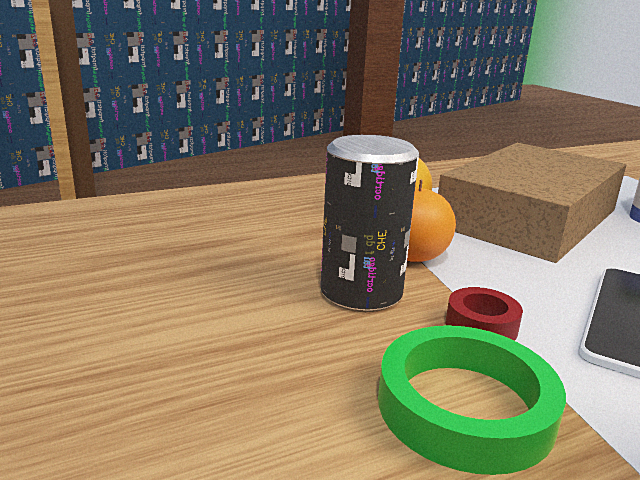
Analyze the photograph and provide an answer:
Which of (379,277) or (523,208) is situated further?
(523,208)

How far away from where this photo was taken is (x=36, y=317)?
407mm

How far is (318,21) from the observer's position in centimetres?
341.5

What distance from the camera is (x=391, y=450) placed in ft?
0.993

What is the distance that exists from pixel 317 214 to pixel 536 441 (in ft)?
1.209

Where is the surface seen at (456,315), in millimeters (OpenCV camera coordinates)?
(96, 53, 401)

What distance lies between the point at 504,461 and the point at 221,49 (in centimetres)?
303.3

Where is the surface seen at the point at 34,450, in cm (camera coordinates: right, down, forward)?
(-14.6, 10.8, 29.3)

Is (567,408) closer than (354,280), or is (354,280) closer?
(567,408)

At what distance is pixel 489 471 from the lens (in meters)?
0.289

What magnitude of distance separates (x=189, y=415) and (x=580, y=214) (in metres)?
0.406

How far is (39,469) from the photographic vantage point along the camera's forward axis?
281 mm

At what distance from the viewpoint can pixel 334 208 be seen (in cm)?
40.7

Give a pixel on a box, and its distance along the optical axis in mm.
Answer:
(532, 198), 519 mm

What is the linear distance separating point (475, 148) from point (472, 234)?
3.136 meters

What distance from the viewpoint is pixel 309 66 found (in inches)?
137.00

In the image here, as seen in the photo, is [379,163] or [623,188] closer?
[379,163]

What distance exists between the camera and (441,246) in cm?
48.9
